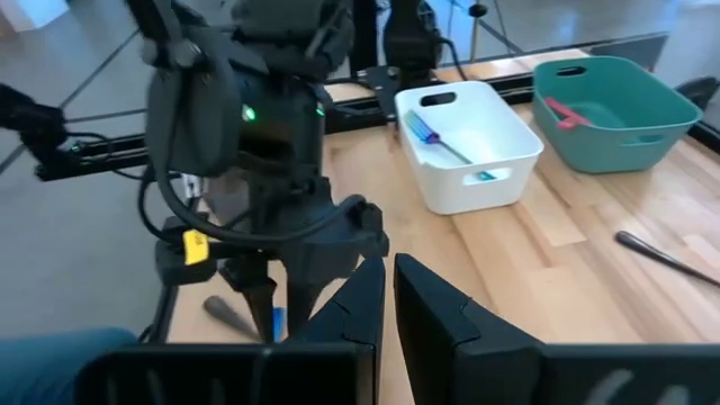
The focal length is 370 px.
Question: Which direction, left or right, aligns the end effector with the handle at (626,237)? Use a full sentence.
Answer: The handle at (626,237) is positioned to the gripper's right.

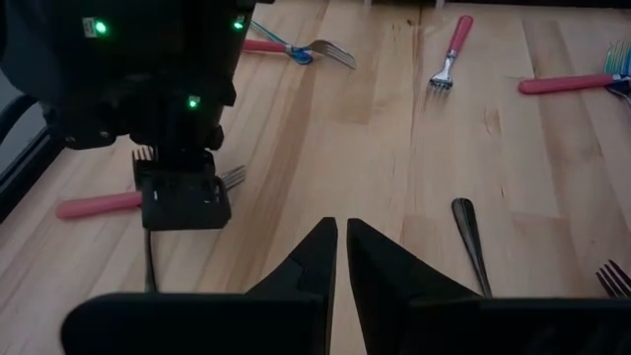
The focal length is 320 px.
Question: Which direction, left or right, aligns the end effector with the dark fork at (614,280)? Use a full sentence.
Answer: The dark fork at (614,280) is positioned to the gripper's right.

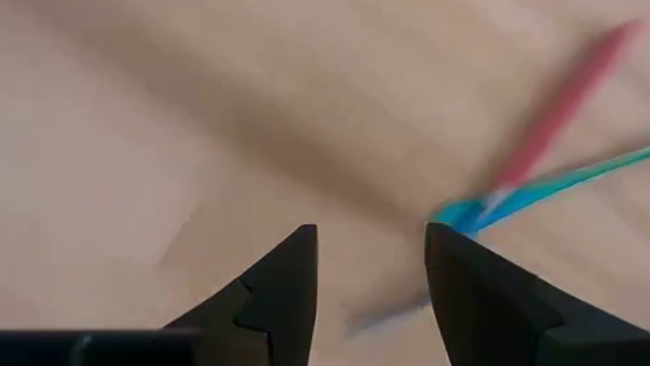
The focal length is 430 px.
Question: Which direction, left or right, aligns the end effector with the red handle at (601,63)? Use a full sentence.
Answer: The red handle at (601,63) is positioned to the gripper's right.

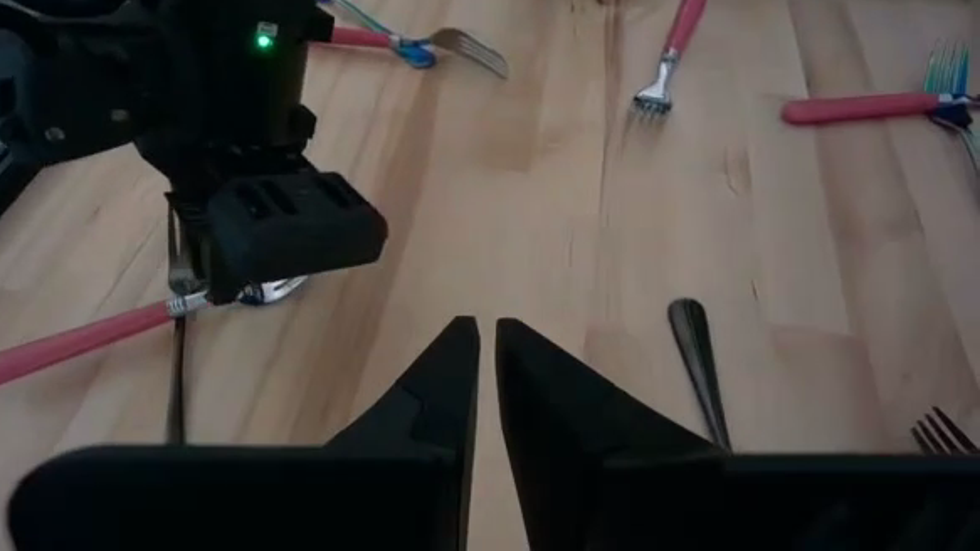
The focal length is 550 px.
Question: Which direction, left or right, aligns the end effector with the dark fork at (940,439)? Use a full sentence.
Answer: The dark fork at (940,439) is positioned to the gripper's right.

